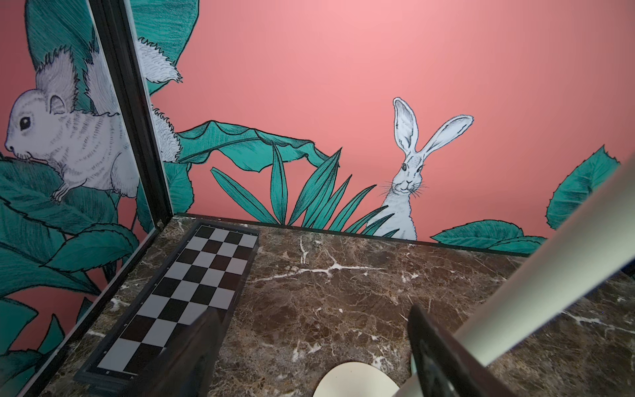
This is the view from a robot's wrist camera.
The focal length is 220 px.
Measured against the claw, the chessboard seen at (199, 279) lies left.
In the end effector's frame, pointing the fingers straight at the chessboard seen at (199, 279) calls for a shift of 0.17 m left and 0.17 m down.
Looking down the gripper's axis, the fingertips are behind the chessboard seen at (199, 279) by 0.18 m.
